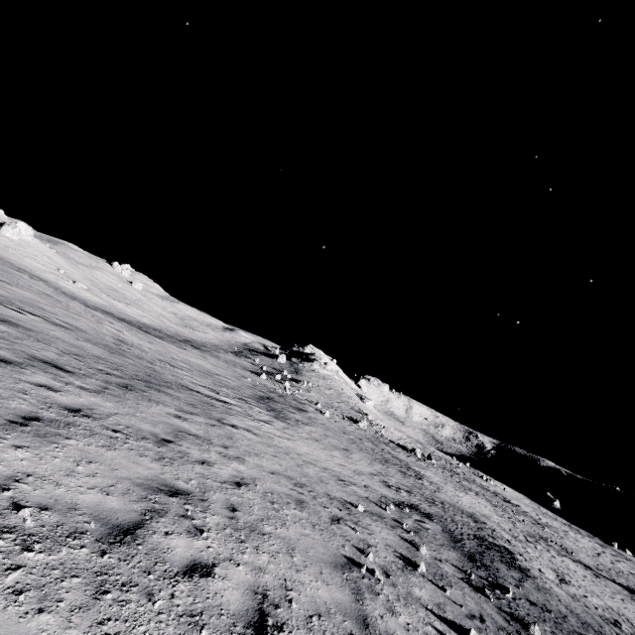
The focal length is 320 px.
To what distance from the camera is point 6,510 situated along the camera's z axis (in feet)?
11.8

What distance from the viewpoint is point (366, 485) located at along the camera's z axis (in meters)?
16.4

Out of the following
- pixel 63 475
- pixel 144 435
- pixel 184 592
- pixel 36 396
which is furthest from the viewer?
pixel 144 435

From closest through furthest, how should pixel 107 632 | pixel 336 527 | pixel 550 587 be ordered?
1. pixel 107 632
2. pixel 336 527
3. pixel 550 587

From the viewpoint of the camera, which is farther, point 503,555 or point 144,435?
point 503,555

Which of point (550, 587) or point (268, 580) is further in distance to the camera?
point (550, 587)

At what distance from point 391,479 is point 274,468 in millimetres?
14119

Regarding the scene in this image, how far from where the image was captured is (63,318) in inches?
632

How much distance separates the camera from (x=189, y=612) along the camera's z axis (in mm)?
3643

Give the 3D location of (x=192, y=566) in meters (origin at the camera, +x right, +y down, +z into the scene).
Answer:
(-1.74, 3.46, 4.43)

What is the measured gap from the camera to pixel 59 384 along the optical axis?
7961 millimetres

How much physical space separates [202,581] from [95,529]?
1.55m

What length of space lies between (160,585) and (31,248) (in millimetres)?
69538

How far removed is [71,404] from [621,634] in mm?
21622

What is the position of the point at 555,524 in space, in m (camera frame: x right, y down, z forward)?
(38.31, 33.35, 51.19)

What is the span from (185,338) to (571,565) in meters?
65.8

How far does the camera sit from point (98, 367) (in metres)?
11.4

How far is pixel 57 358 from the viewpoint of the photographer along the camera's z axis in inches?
380

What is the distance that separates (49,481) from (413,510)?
16.3 metres

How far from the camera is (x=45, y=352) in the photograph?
9.54m

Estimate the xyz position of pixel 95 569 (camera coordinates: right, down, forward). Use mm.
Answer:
(-2445, 2773, 3500)

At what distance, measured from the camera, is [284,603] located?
15.3ft

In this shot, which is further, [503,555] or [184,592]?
[503,555]
